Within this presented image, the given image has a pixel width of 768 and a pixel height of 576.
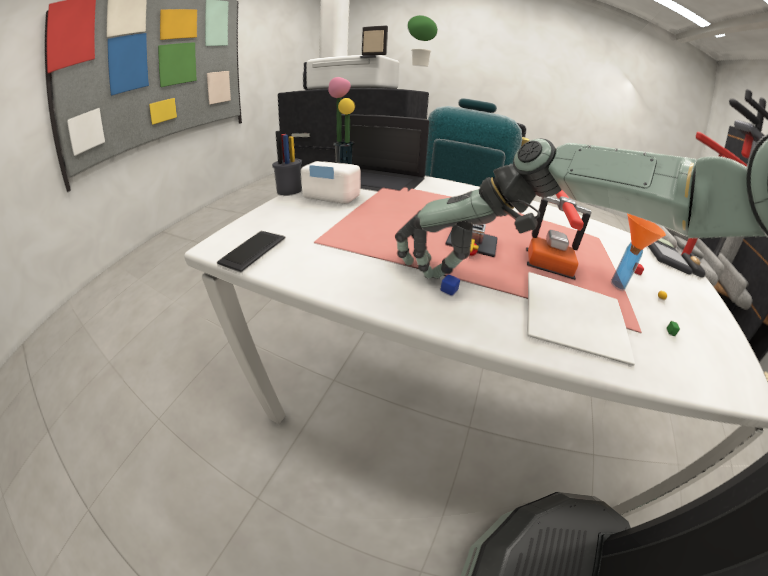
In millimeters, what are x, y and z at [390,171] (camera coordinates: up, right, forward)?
(440, 25, 1052)

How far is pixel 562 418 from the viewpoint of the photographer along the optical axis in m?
1.05

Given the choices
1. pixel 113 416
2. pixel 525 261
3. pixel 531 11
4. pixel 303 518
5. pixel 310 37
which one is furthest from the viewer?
pixel 310 37

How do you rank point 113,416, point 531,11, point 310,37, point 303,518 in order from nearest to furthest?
point 303,518 → point 113,416 → point 531,11 → point 310,37

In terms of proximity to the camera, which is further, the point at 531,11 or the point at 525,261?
the point at 531,11

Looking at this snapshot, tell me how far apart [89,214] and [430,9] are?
4.62 metres

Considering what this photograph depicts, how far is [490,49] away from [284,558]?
4.91 metres

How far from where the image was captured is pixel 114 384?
1.01 m

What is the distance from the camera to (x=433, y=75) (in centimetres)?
333.8

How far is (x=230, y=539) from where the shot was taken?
24.89 inches

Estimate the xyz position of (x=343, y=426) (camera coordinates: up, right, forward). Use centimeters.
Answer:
(-53.6, -15.7, 104.6)

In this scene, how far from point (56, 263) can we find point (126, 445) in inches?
71.11

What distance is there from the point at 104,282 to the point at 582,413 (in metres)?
3.34

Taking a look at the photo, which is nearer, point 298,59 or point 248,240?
point 248,240

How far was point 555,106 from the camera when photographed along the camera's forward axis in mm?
2941

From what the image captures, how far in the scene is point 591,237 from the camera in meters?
0.74

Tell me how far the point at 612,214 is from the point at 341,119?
426.5 centimetres

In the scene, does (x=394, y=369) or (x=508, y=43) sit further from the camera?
(x=508, y=43)

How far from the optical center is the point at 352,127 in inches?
39.14

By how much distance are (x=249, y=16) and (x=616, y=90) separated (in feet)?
15.33

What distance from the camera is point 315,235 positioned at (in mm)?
649

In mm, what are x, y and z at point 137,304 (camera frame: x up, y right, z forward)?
(-111, -1659, 1491)

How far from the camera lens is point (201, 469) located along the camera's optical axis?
2.679ft
